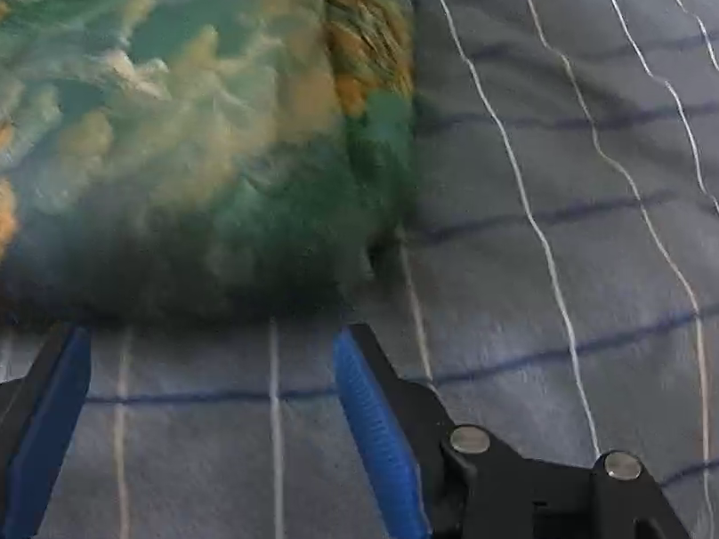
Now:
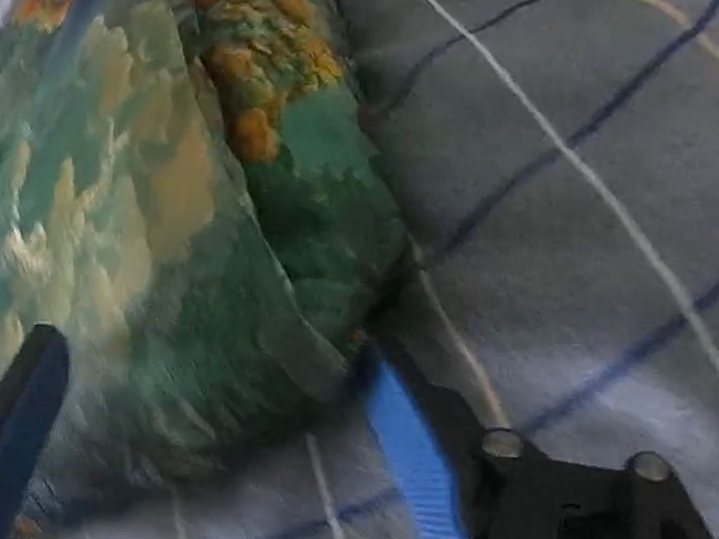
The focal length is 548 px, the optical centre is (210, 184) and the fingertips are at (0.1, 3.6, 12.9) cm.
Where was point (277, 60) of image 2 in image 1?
[377, 55]
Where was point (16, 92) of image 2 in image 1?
out of view
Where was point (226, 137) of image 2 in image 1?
[330, 84]
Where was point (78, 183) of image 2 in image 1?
[218, 50]
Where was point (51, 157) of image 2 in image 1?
[188, 18]
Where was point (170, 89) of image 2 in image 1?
[313, 28]
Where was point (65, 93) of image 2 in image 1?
out of view
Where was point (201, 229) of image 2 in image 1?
[314, 132]
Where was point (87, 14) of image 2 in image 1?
out of view
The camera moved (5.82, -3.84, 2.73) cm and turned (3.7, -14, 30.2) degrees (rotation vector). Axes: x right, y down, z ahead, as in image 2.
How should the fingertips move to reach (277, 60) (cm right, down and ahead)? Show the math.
Match in image 1: (377, 55)
Lens distortion: small
With the camera's turn undone = (377, 55) rotated by (-3.7, 14, -30.2) degrees = (437, -27)
Disparity in x = 437 - 277 = 160 px
Pixels from centre = 437 - 210 = 227 px
Depth = (focal length × move right - pixels from centre × move ahead) / disparity = (548 × 5.82 - 227 × 2.73) / 160 = (3189.36 - 619.71) / 160 = 2569.65 / 160 = 16.1 cm
Right of the camera ≈ 2.0 cm
Down from the camera ≈ -3.8 cm
Offset = (right, down, depth) - fingertips = (2.0, -3.8, 16.1) - (0.1, 3.6, 12.9) = (1.9, -7.4, 3.2) cm
Between the fingers? no
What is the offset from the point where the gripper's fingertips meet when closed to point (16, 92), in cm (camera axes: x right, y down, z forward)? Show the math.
Match in image 1: out of view, so can't triangulate
Depth by eye ≈ 22.8 cm
Right of the camera ≈ -8.6 cm
Down from the camera ≈ -4.0 cm
Offset = (right, down, depth) - fingertips = (-8.6, -4.0, 22.8) - (0.1, 3.6, 12.9) = (-8.7, -7.6, 9.9) cm
Between the fingers? no
